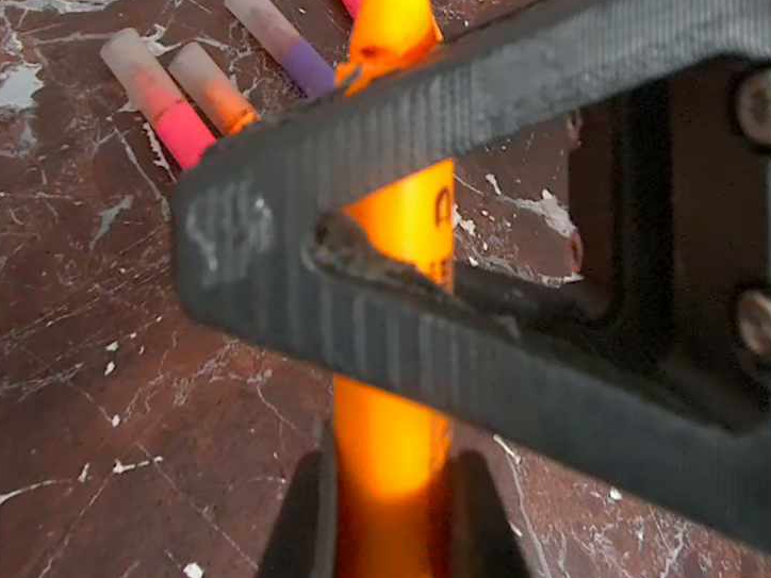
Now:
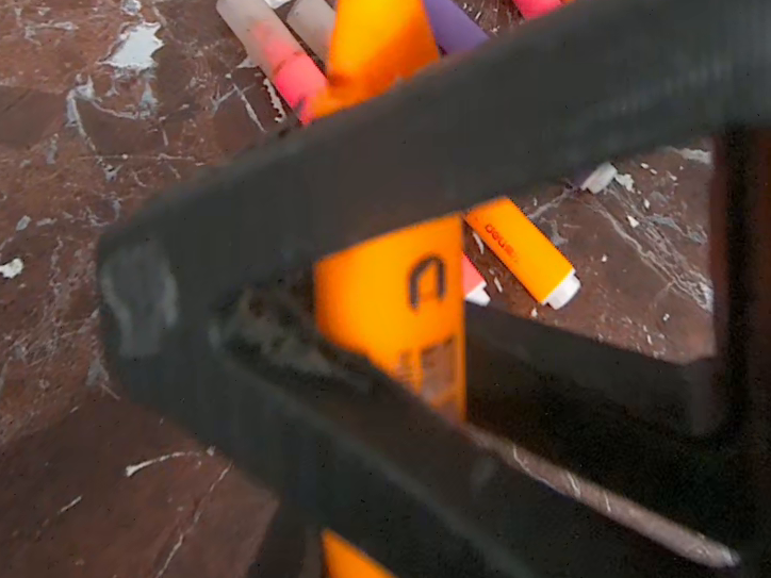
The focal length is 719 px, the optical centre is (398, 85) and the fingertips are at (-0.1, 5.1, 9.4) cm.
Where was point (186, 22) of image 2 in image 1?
[68, 65]
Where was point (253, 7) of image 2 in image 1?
[137, 54]
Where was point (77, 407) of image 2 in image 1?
out of view
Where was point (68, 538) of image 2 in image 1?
out of view
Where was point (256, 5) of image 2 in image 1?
[139, 52]
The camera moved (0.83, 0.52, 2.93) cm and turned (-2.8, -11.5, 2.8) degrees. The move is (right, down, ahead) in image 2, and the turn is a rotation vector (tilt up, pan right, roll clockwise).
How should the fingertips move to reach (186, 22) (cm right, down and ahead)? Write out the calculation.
Same point in image 1: (68, 65)
Lens distortion: small
Without the rotation = (68, 65) rotated by (2.8, 11.5, -2.8) degrees = (228, 44)
Disparity in x = 228 - 186 = 42 px
Pixels from centre = 228 - 398 = -170 px
Depth = (focal length × move right - pixels from centre × move ahead) / disparity = (719 × 0.83 - (-170) × 2.93) / 42 = (596.77 - (-498.1)) / 42 = 1094.87 / 42 = 26.1 cm
Right of the camera ≈ -7.7 cm
Down from the camera ≈ -2.1 cm
From the fingertips = (right, down, depth) - fingertips = (-7.7, -2.1, 26.1) - (-0.1, 5.1, 9.4) = (-7.6, -7.2, 16.7) cm
Between the fingers? no
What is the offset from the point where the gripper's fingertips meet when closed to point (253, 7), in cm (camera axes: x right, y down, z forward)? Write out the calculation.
Same point in image 1: (137, 54)
Lens distortion: small
Without the rotation = (137, 54) rotated by (2.8, 11.5, -2.8) degrees = (289, 30)
Disparity in x = 289 - 253 = 36 px
Pixels from centre = 289 - 398 = -109 px
Depth = (focal length × move right - pixels from centre × move ahead) / disparity = (719 × 0.83 - (-109) × 2.93) / 36 = (596.77 - (-319.37)) / 36 = 916.14 / 36 = 25.4 cm
Right of the camera ≈ -5.1 cm
Down from the camera ≈ -2.6 cm
From the fingertips = (right, down, depth) - fingertips = (-5.1, -2.6, 25.4) - (-0.1, 5.1, 9.4) = (-5.0, -7.7, 16.0) cm
Between the fingers? no
